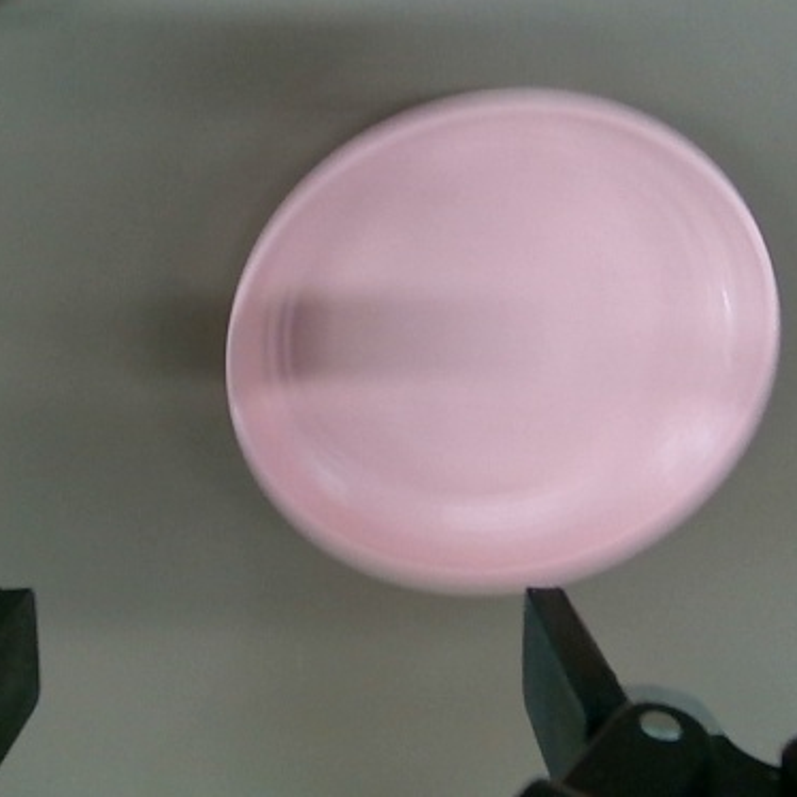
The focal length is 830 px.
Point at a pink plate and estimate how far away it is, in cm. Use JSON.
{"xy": [503, 333], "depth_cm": 31.6}
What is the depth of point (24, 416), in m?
0.329
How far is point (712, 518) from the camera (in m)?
0.357
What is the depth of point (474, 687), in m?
0.394
